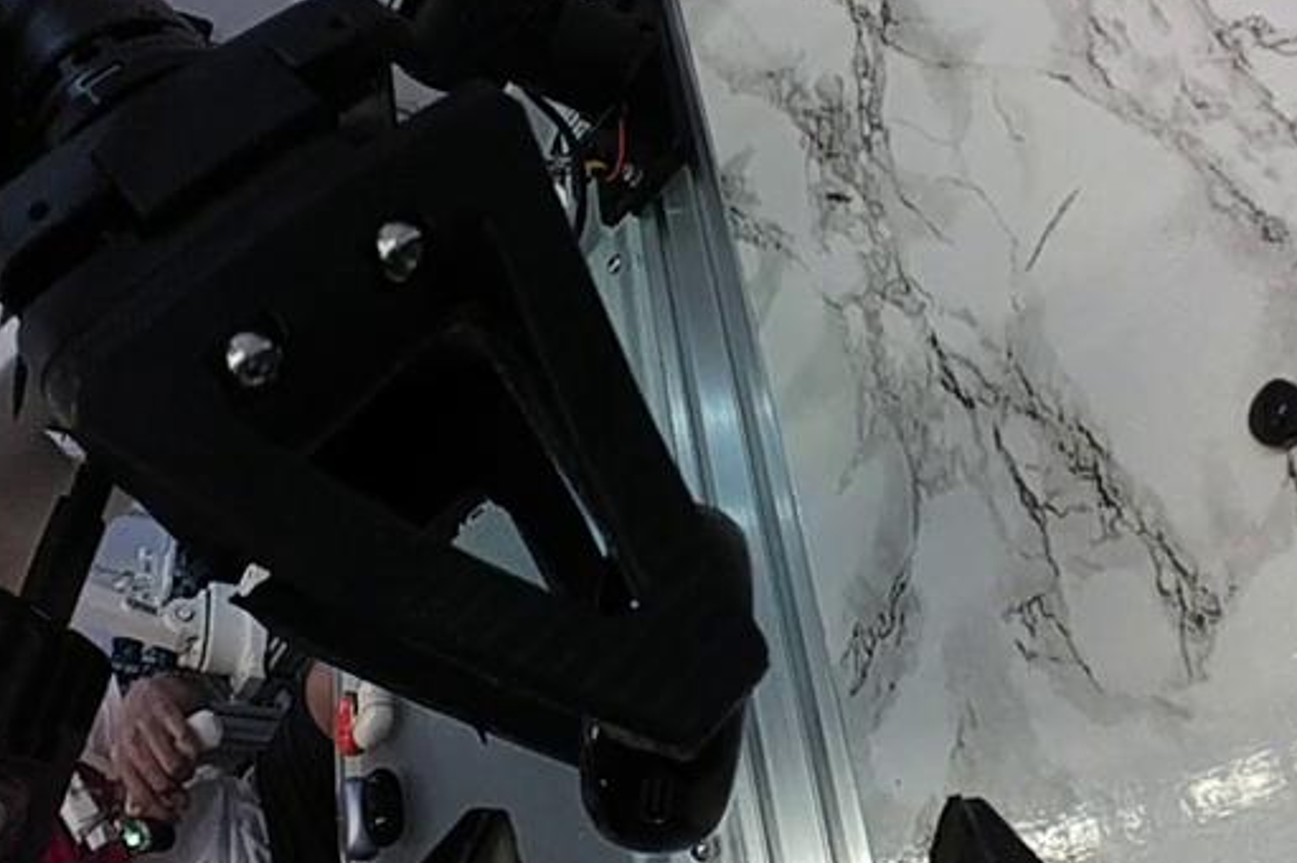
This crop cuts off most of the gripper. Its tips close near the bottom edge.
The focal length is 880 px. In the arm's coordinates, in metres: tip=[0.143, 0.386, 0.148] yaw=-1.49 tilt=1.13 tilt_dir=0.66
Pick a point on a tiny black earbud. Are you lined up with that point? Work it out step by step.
Tiny black earbud: pixel (1285, 420)
Going straight down, the gripper lands at: (1166, 773)
Gap right in the picture ≈ 0.044 m
Gap up in the picture ≈ 0.074 m
Picture right, in the arm's axes = (cos(yaw), sin(yaw)) = (cos(-1.49), sin(-1.49)) = (0.081, -0.997)
Picture up, in the arm's axes = (-sin(yaw), cos(yaw)) = (0.997, 0.081)
Move = gap right × picture right + gap up × picture up = 0.044 × (0.081, -0.997) + 0.074 × (0.997, 0.081) = (0.077, -0.038) m
New position = tip + move = (0.143, 0.386) + (0.077, -0.038) = (0.220, 0.348) m
Length of the move = √(0.077² + (-0.038)²) = 0.086 m
Lined up (within 0.02 m)? 0.086 ≥ 0.02, so no
